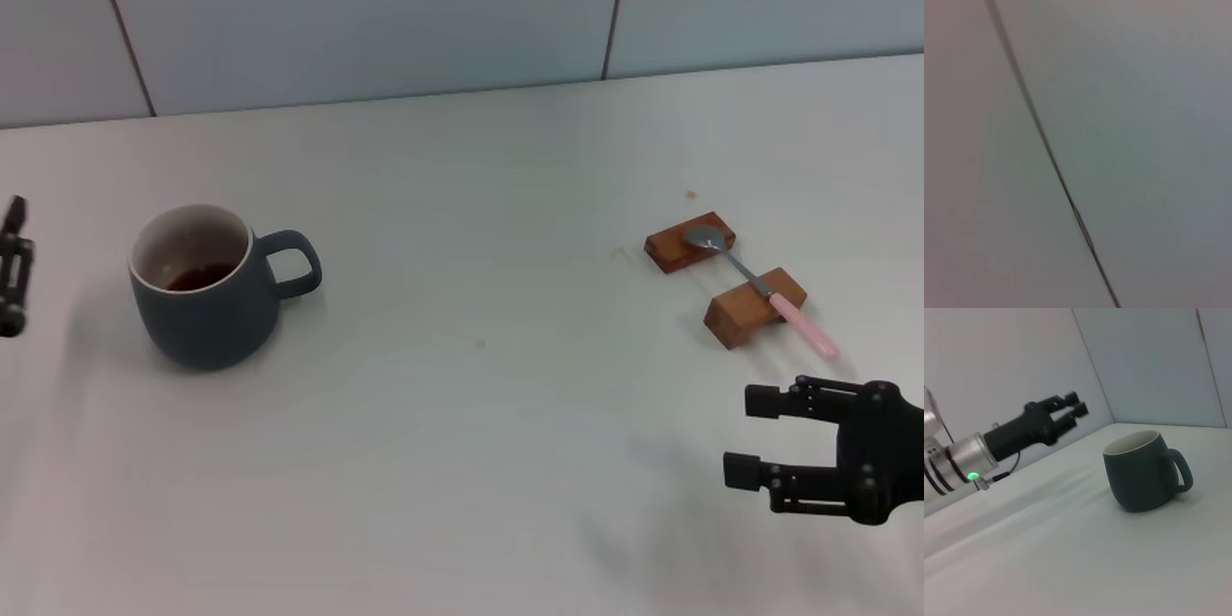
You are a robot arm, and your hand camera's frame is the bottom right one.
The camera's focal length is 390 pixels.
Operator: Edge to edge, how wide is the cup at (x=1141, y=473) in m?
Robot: 0.11
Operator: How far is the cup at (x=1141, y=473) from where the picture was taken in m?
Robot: 0.50
